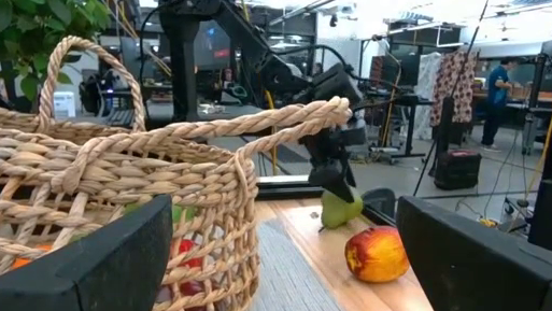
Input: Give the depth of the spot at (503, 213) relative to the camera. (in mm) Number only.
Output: 3350
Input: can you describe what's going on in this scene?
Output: a big handled basket with some colorful items inside sits on a table, next to a red and yellow fruit and a green pear. a black robot arm reaches down near the pear. behind that is a busy workshop or lab with equipment, cables and a person in blue standing off to the right.
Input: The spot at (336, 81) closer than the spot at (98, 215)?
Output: No.
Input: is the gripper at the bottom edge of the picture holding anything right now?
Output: no, its two dark fingers are open and don't appear to be gripping anything.
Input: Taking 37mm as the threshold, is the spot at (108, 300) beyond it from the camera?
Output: Yes.
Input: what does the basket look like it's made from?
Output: it looks like it's woven from a tan, rope-like natural fiber.
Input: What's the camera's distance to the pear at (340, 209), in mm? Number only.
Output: 645
